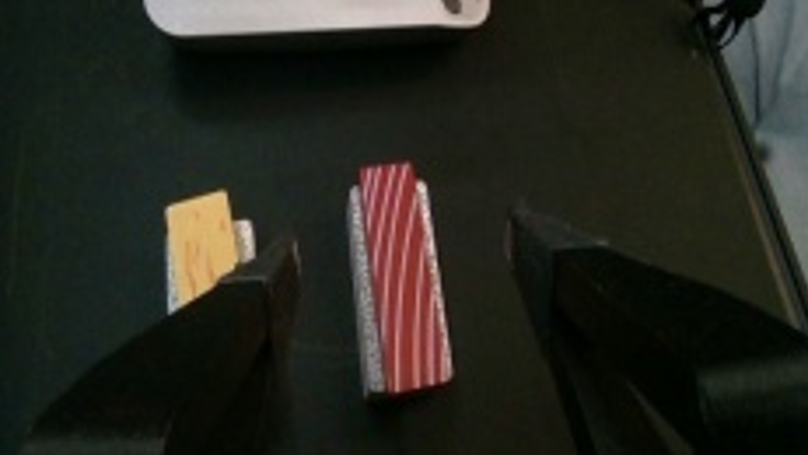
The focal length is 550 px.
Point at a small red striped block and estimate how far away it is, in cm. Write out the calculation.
Pixel: (400, 281)
Edges: (354, 284), (437, 275)
Apparent size = sqrt((437 - 354)**2 + (284 - 275)**2) = 83 px
Real size ~ 3.6 cm
Distance from the camera = focal length * real size / apparent size = 550 * 3.6 / 83 = 23.9 cm
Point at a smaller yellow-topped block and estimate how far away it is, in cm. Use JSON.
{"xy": [218, 246], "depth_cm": 21.2}
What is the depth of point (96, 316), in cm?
22.5
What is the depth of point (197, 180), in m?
0.253
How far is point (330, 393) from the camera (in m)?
0.235
